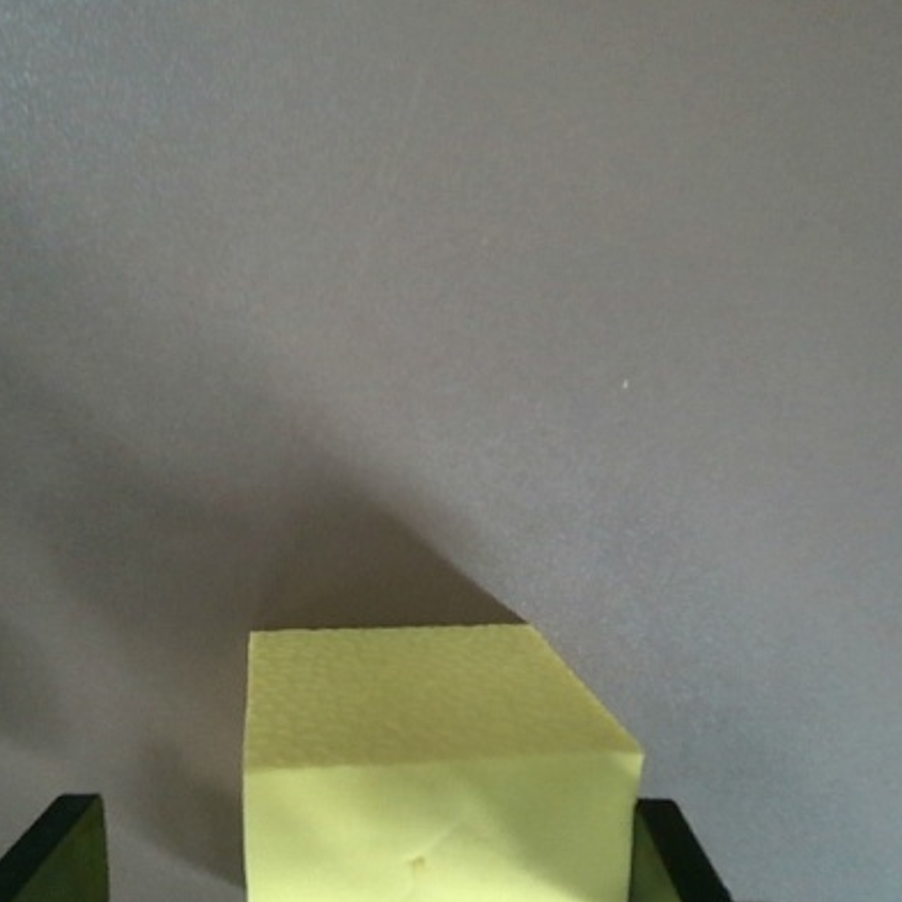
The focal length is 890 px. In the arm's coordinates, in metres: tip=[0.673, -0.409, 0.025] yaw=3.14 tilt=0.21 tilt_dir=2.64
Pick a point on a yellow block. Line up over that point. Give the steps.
Yellow block: at (439, 871)
Going straight down, the gripper lands at: (366, 848)
Error right in the picture: about 0.007 m
Error up in the picture: about 0.014 m, after correcting for the viewing angle (in raw pixels, the point is below the landing spot)
Picture right, in the arm's axes = (cos(yaw), sin(yaw)) = (cos(3.14), sin(3.14)) = (-1.000, 0.002)
Picture up, in the arm's axes = (-sin(yaw), cos(yaw)) = (-0.002, -1.000)
Move = error right * picture right + error up * picture up = 0.007 * (-1.000, 0.002) + 0.014 * (-0.002, -1.000) = (-0.007, -0.014) m
Target = tip + move = (0.673, -0.409) + (-0.007, -0.014) = (0.666, -0.423) m
Distance to move = sqrt((-0.007)^2 + (-0.014)^2) = 0.016 m
Lined up already (within 0.02 m)? 0.016 < 0.02, so yes
